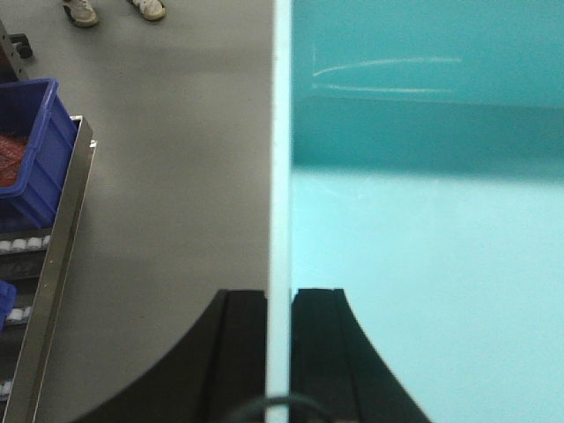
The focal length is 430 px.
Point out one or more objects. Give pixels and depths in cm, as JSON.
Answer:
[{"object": "blue bin", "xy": [423, 263], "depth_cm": 20.2}]

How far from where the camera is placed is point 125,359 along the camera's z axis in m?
1.337

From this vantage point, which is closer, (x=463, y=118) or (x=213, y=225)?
(x=463, y=118)

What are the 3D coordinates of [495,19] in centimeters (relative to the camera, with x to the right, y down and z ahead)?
(11.5, -8.9, 22.8)

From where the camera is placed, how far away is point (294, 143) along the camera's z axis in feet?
0.768

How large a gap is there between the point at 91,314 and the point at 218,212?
0.467 m

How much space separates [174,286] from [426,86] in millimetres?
1166

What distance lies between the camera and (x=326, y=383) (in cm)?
7.9

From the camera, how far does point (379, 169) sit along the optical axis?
0.714 feet

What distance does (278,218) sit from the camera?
11.0cm

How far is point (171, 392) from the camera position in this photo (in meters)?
0.075

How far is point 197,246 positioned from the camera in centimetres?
137.4

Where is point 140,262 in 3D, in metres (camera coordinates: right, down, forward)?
(-0.369, 0.196, 1.249)

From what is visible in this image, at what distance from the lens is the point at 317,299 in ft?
0.341

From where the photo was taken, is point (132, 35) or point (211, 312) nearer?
point (211, 312)

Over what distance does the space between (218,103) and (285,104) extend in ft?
5.666

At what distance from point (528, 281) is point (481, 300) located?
0.077 ft

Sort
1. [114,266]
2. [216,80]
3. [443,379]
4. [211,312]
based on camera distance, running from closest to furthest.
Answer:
1. [211,312]
2. [443,379]
3. [114,266]
4. [216,80]
